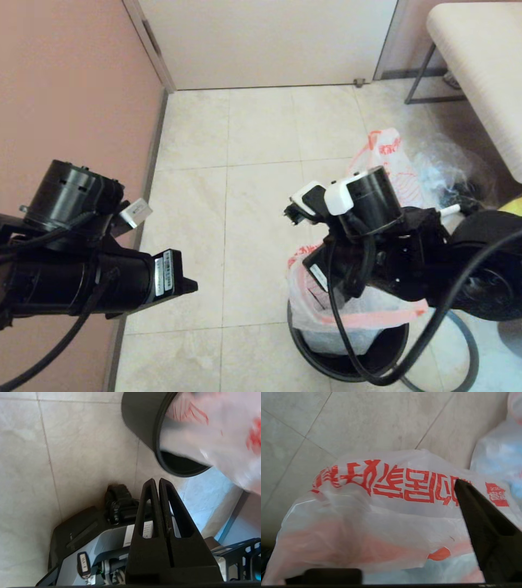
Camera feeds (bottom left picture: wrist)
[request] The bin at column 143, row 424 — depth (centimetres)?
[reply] About 40.9 centimetres from the camera.
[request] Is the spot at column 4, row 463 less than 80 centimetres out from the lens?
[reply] yes
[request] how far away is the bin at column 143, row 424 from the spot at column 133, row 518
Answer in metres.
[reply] Roughly 0.255 metres.
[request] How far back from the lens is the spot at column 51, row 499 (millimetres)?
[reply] It's roughly 621 millimetres from the lens.
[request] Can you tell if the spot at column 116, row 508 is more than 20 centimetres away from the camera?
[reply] yes
